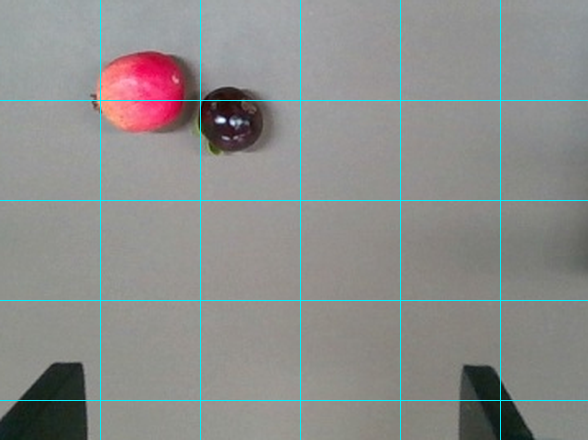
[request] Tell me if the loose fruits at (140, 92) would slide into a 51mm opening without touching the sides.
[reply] no
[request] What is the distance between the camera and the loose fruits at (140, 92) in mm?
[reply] approximately 566mm
